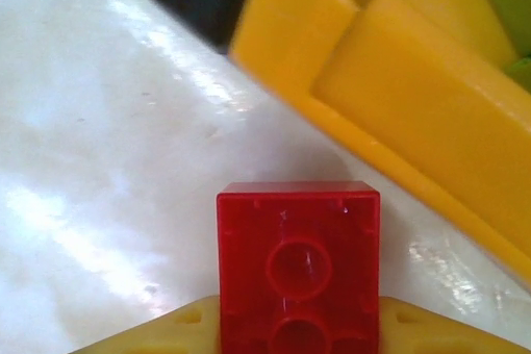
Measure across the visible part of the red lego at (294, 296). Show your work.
Physical size ~ 3.1 cm
Endpoints: (221, 296), (377, 296)
Size in pixels = 377 - 221 = 156 px
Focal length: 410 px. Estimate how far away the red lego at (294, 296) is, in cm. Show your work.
Depth = focal length * physical size / size in pixels = 410 * 3.1 / 156 = 8.1 cm
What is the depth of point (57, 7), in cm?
10.4
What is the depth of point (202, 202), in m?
0.106
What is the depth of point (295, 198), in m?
0.078
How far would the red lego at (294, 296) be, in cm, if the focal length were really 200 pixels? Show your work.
Depth = focal length * physical size / size in pixels = 200 * 3.1 / 156 = 4.0 cm
